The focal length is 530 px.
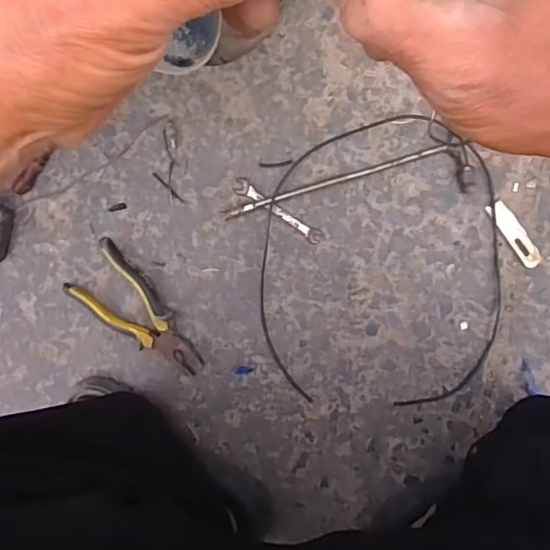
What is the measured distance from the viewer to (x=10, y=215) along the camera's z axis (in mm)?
672

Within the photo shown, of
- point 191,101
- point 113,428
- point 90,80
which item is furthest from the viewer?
point 191,101

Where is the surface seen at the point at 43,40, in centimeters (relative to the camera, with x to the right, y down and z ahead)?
(-6.4, -6.5, 14.8)

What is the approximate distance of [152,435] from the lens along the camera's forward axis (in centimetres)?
59.7

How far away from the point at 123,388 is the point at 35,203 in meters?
0.255

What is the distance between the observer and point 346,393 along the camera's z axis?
63.0 centimetres

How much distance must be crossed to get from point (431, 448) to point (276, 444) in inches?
7.23

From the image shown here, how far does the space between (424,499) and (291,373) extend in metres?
0.203

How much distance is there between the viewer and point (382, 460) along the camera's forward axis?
0.633 m

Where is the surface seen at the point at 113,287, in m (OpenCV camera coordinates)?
(-0.200, 0.016, 0.660)

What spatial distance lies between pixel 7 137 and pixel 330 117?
1.551ft

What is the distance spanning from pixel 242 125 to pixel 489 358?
0.389 meters

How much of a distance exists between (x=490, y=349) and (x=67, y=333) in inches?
20.20

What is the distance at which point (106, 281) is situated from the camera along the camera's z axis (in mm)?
661

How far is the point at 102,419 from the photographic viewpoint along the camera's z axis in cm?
55.5

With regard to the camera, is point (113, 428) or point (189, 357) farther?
point (189, 357)

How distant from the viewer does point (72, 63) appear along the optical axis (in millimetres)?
152

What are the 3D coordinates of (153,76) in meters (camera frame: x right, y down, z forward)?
(-0.143, -0.233, 0.627)

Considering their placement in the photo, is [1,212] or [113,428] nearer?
[113,428]

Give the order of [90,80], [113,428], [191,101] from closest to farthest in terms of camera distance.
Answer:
[90,80] → [113,428] → [191,101]

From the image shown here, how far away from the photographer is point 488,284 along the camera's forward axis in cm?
59.5

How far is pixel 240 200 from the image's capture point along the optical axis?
2.040 ft
